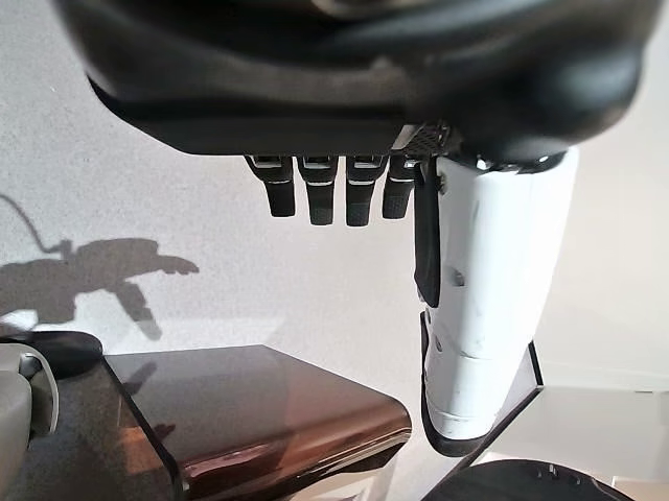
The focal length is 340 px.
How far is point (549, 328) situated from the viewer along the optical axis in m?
1.52

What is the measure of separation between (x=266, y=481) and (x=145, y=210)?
0.50 meters

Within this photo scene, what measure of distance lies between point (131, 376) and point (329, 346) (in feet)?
1.48

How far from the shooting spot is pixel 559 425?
1.19 m

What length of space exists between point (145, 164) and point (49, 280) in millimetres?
239

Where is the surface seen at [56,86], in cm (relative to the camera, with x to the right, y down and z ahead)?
(-45.9, -26.0, 53.9)

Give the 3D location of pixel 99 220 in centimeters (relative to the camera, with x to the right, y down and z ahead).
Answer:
(-38.9, -4.3, 54.0)

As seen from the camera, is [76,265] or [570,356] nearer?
[76,265]

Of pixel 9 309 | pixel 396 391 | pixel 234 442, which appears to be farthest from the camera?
pixel 396 391

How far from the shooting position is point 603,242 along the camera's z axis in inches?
51.65

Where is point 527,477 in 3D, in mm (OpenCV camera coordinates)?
(276, 346, 507)

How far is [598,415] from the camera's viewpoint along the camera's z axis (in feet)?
3.97

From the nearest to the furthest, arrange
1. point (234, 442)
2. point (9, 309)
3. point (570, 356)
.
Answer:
point (234, 442)
point (9, 309)
point (570, 356)

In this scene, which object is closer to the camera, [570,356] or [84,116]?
[84,116]

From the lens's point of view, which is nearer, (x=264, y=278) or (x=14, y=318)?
(x=14, y=318)

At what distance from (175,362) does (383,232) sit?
2.196ft

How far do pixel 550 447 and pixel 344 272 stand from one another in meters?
0.87

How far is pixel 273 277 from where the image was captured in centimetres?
73.7

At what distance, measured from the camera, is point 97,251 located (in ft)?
1.74

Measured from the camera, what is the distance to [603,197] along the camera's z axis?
1.28 meters

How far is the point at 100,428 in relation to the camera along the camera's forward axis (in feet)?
1.58

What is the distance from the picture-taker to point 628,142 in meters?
1.19

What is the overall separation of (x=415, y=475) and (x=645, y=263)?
3.693 feet
